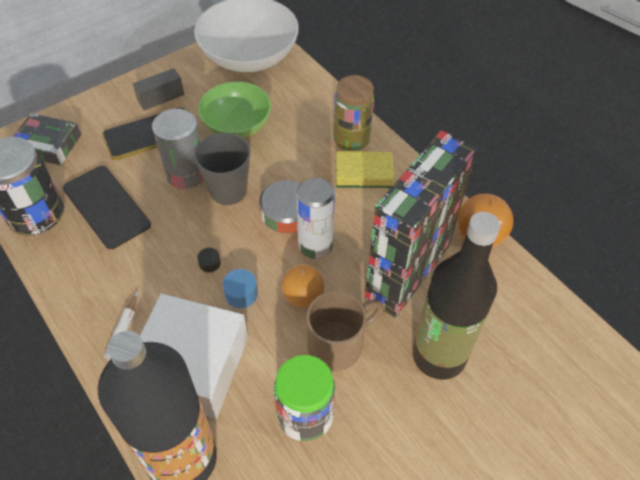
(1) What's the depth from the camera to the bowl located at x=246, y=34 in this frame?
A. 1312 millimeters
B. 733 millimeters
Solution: A.
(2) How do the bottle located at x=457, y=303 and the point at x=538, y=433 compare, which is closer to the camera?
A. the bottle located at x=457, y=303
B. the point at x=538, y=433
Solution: A.
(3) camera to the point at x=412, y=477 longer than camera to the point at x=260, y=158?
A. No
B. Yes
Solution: A.
